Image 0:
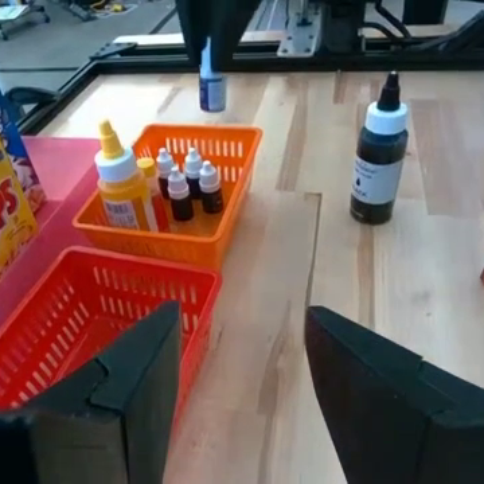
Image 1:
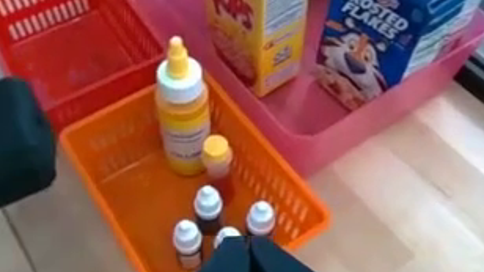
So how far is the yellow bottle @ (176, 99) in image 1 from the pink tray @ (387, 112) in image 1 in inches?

6.2

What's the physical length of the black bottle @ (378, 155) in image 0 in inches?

4.7

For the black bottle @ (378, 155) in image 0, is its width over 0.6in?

yep

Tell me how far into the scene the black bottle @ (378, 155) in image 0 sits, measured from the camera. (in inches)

12.6

